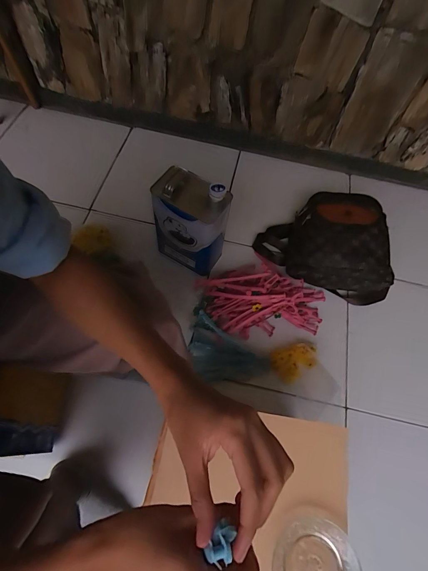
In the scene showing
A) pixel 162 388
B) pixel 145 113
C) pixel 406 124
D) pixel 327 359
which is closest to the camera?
pixel 162 388

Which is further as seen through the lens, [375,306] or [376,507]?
[375,306]

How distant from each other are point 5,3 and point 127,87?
0.35 m

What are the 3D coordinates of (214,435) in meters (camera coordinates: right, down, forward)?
(0.000, 0.110, 0.228)

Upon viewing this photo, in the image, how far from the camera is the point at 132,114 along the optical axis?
1.02m

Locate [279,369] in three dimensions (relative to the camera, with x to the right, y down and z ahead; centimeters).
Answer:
(15.7, 20.2, 74.8)

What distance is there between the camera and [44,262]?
30.5 cm

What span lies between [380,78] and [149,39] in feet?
2.06

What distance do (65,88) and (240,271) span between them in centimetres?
82.0

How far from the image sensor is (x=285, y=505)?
436 mm

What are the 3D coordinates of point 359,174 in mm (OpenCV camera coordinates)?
(500, -380, 1061)

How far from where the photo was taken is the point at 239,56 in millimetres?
843

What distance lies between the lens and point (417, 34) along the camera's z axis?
720 millimetres

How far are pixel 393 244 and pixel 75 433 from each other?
3.868 ft

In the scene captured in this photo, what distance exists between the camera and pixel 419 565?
0.64 m

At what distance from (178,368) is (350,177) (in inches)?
41.18

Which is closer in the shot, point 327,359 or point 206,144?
point 327,359

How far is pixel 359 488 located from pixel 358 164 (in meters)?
0.94

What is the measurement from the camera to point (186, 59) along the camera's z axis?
35.07 inches

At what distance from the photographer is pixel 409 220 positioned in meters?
1.11

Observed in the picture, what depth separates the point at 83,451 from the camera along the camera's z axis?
2.101 ft

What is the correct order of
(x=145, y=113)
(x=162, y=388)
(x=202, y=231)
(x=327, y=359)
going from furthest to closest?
(x=145, y=113) > (x=327, y=359) > (x=202, y=231) > (x=162, y=388)

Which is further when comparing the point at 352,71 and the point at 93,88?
the point at 93,88
